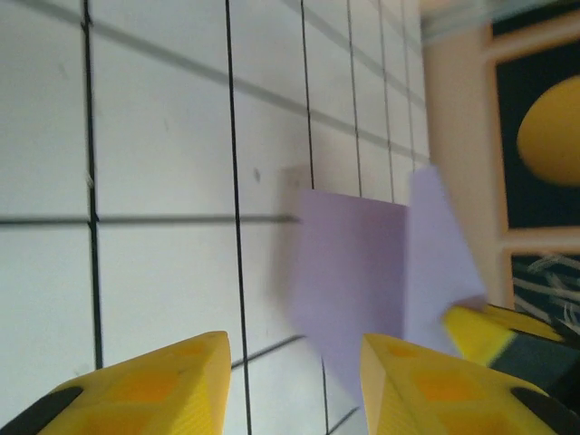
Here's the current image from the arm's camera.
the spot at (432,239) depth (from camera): 22.9 cm
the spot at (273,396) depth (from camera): 27.3 cm
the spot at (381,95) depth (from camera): 48.9 cm
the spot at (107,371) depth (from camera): 7.0 cm
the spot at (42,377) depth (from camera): 15.4 cm
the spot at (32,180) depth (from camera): 15.6 cm
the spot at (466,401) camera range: 6.0 cm
